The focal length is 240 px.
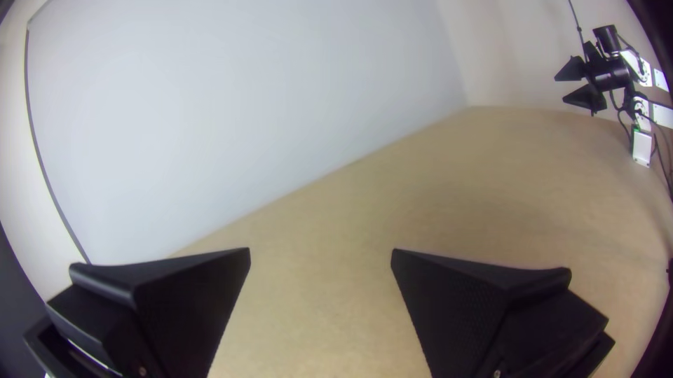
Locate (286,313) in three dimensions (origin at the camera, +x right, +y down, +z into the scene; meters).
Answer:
(-0.034, 0.122, 0.225)

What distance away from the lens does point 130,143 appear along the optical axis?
55.8 centimetres

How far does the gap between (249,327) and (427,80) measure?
3.587 feet

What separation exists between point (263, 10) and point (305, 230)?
2.294 feet

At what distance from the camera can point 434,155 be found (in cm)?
43.2

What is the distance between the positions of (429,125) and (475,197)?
399mm

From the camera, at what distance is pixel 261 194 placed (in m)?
0.772

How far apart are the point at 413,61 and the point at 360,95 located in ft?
1.068

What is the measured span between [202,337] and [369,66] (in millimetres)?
916

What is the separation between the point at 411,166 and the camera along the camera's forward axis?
42.4 cm

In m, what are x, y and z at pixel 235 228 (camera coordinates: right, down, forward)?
(-0.162, 0.067, 0.443)

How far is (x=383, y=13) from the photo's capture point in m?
0.741

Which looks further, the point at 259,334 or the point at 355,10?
the point at 355,10

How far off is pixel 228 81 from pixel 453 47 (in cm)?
107.8

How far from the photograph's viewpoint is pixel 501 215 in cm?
22.7

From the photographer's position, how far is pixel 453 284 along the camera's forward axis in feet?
0.201

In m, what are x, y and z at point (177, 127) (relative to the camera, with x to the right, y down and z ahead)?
(-0.422, -0.196, 0.609)

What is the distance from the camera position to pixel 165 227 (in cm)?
66.8

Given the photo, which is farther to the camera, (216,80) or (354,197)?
(216,80)

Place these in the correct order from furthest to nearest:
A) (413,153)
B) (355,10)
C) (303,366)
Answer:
(355,10), (413,153), (303,366)

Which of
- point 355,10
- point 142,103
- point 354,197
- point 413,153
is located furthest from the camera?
point 355,10

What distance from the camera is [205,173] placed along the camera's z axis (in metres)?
0.683

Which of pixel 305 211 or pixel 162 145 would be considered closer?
pixel 305 211
